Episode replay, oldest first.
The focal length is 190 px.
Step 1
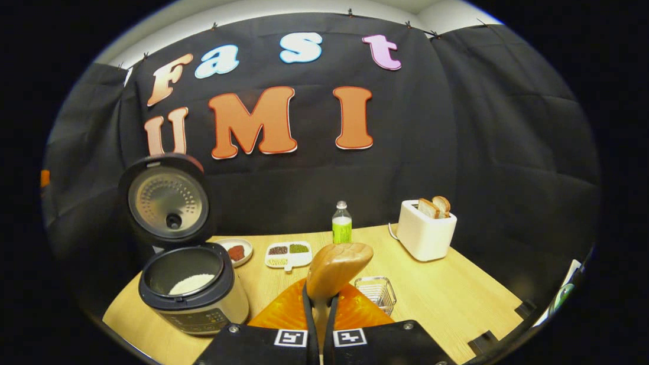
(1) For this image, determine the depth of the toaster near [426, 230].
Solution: Around 476 mm
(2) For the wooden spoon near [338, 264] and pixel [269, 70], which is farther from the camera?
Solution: Pixel [269, 70]
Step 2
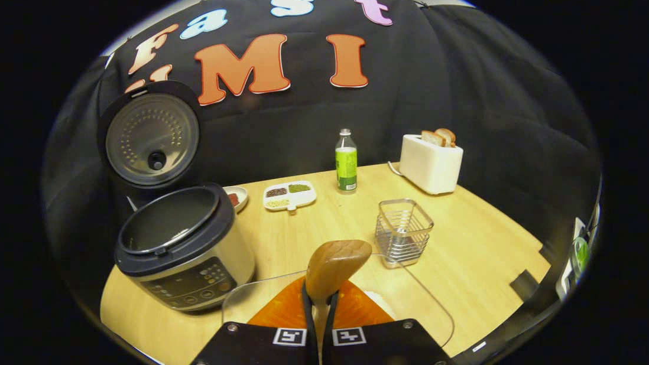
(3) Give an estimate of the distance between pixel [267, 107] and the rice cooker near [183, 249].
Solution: Around 631 mm
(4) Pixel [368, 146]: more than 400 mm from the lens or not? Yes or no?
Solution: Yes
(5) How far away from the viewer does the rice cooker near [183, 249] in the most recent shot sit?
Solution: Around 176 mm
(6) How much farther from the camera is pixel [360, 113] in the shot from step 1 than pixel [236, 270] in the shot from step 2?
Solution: 506 mm
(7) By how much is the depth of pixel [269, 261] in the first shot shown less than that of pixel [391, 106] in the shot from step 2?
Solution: 187 mm
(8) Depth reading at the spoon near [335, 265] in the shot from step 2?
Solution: Around 91 mm
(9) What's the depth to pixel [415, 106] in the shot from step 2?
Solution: Around 762 mm
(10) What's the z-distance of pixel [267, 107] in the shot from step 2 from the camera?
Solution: Around 645 mm
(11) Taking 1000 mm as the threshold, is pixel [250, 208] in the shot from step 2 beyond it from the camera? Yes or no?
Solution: No
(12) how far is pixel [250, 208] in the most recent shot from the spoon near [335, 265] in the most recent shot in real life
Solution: Around 517 mm
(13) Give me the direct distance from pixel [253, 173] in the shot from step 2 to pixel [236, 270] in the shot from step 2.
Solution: Around 571 mm
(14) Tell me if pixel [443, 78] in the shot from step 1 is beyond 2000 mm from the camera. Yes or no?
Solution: No
